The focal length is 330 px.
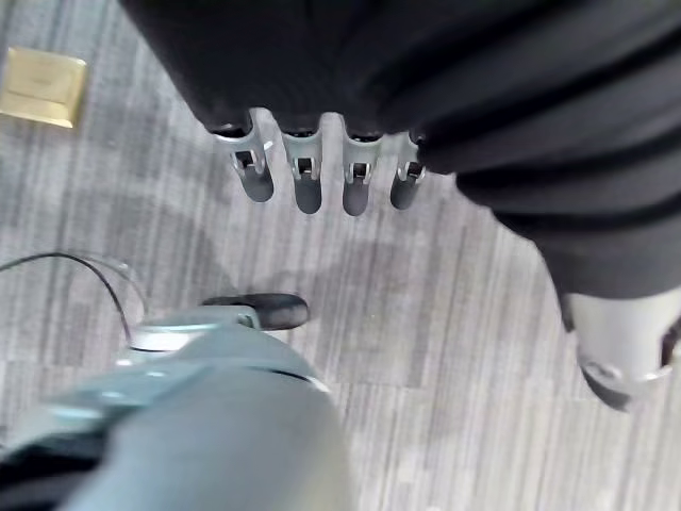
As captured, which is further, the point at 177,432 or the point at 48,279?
the point at 48,279

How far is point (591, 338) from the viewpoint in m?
0.127

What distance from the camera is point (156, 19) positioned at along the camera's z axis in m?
0.063

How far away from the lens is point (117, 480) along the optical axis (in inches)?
4.19

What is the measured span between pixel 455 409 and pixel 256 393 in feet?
2.046

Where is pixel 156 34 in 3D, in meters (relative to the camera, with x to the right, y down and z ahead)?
(-0.038, -0.048, 0.067)

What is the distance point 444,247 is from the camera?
66.6 centimetres

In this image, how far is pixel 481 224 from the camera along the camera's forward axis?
68.5 cm

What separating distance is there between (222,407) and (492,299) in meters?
0.654

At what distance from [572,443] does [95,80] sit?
3.859ft

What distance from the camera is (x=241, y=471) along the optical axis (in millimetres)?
125

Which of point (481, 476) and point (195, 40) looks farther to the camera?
point (481, 476)

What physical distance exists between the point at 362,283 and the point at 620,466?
0.799 m

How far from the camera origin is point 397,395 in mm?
656

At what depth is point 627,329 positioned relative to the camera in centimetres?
11.0

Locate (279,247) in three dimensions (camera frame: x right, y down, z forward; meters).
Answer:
(-0.124, -0.049, 0.601)

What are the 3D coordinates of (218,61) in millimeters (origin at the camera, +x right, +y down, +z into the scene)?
(-28, -46, 73)

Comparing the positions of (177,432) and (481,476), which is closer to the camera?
(177,432)

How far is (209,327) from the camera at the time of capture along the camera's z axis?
0.313 meters

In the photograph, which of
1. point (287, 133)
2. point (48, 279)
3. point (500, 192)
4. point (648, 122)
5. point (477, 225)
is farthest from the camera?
point (477, 225)

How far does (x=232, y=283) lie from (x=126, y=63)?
0.399 meters

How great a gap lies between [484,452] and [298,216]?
2.038ft

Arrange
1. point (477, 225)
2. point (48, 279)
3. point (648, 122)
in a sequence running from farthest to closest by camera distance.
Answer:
point (477, 225) > point (48, 279) > point (648, 122)
